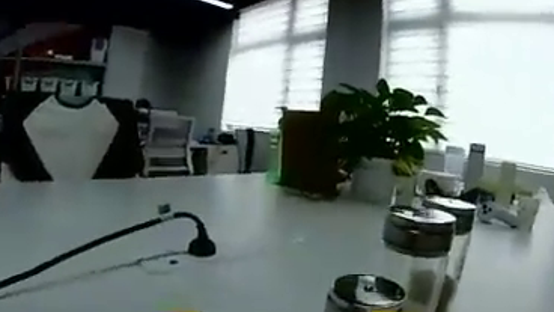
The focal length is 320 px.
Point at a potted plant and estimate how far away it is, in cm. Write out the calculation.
Position in the image: (384, 128)
Opposite edges: (332, 92), (415, 171)
Size in the image = √((415 − 332)² + (171 − 92)²) = 115 px
True size ≈ 34.9 cm
Distance = focal length × true size / size in the image = 320 × 34.9 / 115 = 97.1 cm
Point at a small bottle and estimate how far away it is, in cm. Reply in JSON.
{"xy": [417, 234], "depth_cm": 19.8}
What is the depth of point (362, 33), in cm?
275.9
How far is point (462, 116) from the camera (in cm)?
218.3
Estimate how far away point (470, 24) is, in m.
2.056
